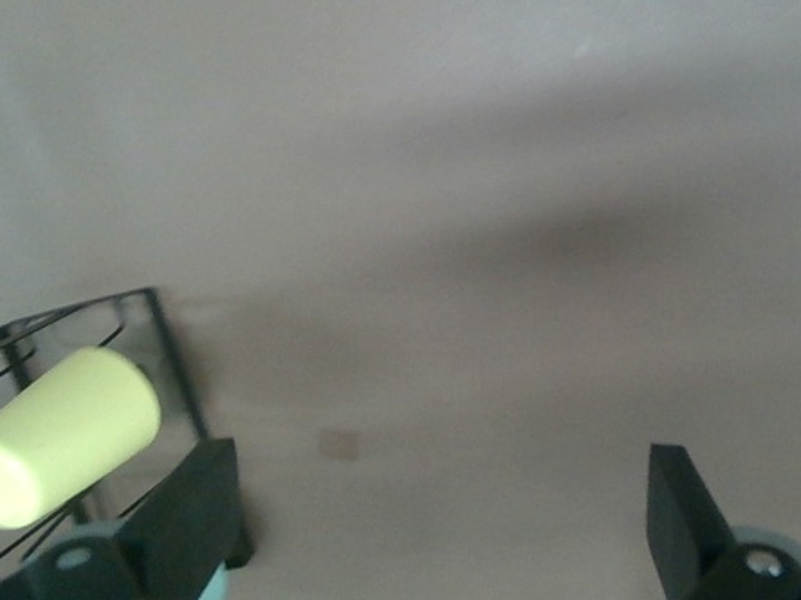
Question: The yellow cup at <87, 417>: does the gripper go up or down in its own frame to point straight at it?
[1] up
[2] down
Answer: 2

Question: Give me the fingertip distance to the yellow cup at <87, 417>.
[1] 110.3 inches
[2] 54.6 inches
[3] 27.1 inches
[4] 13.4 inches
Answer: 4

